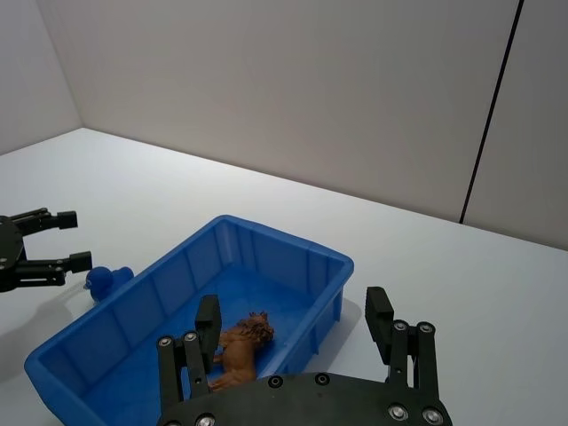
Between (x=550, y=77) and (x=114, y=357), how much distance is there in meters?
0.536

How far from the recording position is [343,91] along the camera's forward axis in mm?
512

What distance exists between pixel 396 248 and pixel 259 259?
0.610ft

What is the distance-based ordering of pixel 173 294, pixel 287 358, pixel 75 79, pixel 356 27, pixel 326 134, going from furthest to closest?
pixel 75 79, pixel 326 134, pixel 356 27, pixel 173 294, pixel 287 358

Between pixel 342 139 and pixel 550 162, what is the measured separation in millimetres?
271

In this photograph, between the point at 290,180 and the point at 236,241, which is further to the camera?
the point at 290,180

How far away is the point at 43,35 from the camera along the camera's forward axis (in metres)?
0.793

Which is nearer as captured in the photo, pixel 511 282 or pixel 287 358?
pixel 287 358

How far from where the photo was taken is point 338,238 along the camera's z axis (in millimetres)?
494

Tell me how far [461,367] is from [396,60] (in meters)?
0.366

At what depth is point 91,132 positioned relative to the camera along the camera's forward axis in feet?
2.925

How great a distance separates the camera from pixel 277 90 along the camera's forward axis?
57.2 centimetres

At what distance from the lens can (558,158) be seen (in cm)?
40.4

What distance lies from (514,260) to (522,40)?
25.5 cm

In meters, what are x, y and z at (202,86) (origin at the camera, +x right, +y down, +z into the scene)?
(-0.148, -0.236, 0.648)

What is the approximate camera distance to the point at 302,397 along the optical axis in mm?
107

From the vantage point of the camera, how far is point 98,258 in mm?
491

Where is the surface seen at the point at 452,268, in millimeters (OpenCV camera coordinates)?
(210, 68, 431)

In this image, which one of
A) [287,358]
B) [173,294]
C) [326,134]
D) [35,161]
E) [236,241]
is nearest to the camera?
[287,358]

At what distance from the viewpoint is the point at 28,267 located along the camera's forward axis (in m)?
0.311

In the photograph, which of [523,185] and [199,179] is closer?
[523,185]

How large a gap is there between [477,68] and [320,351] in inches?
14.43

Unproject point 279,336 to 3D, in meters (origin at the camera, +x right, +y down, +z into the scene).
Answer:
(-0.003, 0.126, 0.358)
